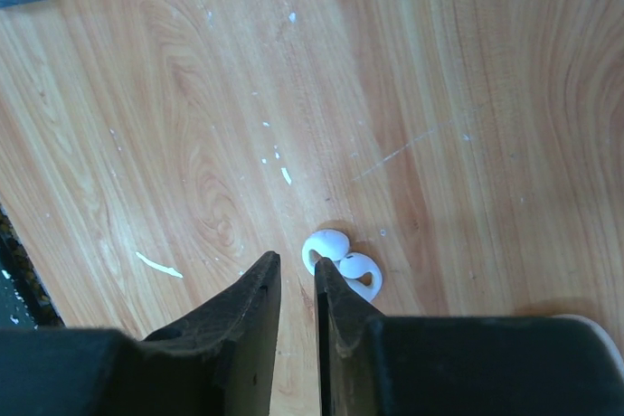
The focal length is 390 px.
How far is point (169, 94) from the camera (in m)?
0.196
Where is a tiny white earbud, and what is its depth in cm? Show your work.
Pixel: (327, 243)
Edge pixels: (302, 259), (347, 237)
Size in pixels = √((347 - 302)² + (259 - 237)²) = 50 px
Real size ≈ 2.5 cm
Distance = focal length · real size / size in pixels = 390 · 2.5 / 50 = 19.5 cm
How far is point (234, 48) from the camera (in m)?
0.178
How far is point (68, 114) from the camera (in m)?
0.220
